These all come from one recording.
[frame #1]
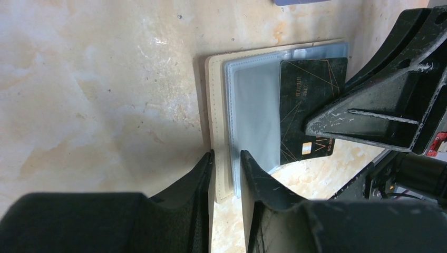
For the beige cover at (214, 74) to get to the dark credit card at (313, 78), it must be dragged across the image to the right.
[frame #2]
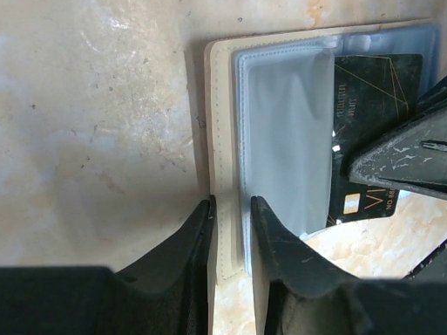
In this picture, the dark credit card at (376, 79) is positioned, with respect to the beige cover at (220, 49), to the right.
